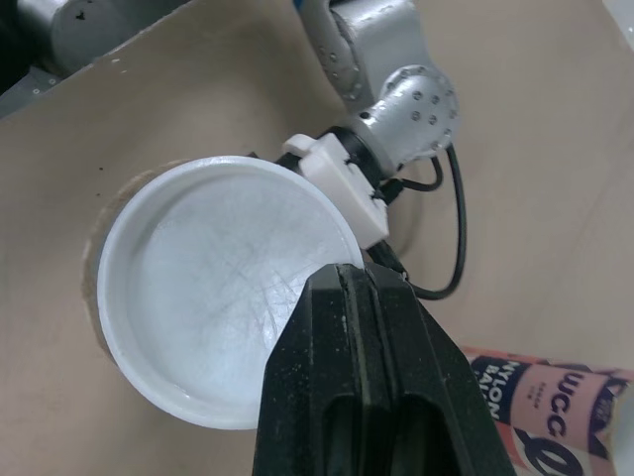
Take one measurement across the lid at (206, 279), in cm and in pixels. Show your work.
Real size ≈ 6.5 cm
Endpoints: (134, 388), (281, 166)
Apparent size = sqrt((281 - 134)^2 + (388 - 166)^2) = 266 px
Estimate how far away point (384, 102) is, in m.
0.22
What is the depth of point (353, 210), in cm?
15.9
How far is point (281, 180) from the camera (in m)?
0.10
